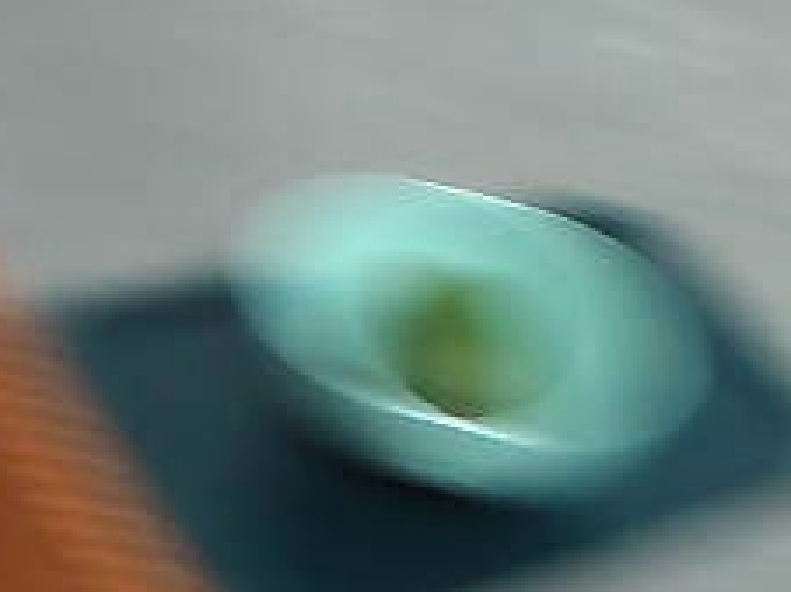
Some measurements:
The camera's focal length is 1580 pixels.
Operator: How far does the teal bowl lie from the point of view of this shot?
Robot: The depth is 545 mm.
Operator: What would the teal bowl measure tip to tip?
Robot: It comes to about 178 mm.
